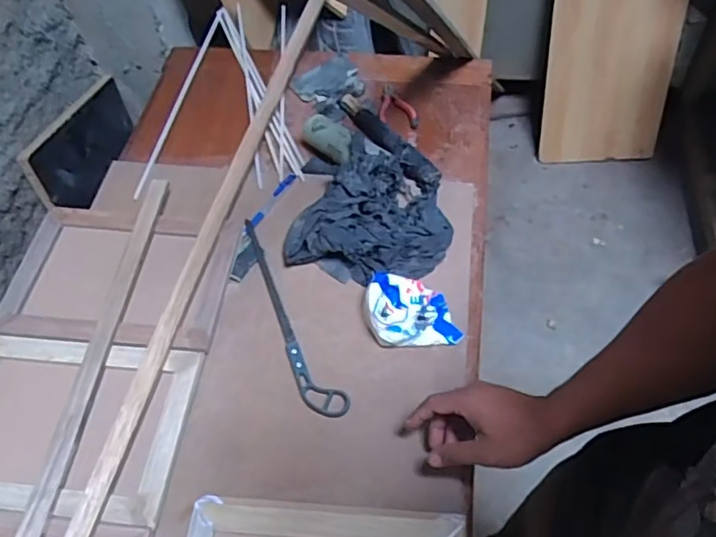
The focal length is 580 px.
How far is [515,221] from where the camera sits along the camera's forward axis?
1774 mm

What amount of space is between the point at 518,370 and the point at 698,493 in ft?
4.183

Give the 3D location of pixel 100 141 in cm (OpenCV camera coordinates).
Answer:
(-58.7, -29.1, 134.1)

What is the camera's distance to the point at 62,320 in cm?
78.4

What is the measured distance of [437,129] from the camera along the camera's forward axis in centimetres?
97.3

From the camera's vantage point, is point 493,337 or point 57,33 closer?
point 57,33

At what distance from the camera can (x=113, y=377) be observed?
0.741 metres

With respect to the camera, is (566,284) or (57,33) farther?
(566,284)

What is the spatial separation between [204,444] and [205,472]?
3.3 centimetres

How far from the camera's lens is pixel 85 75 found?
1.335m

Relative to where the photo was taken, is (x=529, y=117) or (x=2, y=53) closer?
(x=2, y=53)

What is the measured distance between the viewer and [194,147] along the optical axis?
1010mm

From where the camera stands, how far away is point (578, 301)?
5.229 feet

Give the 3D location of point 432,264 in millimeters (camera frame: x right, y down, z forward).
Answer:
(104, -5, 805)

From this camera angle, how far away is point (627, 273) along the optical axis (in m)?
1.664

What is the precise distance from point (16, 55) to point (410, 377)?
99.8cm

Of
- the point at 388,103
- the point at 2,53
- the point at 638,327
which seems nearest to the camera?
the point at 638,327

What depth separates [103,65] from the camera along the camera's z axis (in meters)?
1.357

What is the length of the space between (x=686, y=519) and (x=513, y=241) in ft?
4.732

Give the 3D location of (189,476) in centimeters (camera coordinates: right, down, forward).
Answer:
(-19.4, 24.0, 67.6)

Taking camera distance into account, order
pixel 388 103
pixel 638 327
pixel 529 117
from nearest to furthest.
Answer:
pixel 638 327
pixel 388 103
pixel 529 117

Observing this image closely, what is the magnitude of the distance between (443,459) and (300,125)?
62.8 centimetres

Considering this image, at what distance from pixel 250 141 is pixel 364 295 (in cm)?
34.6
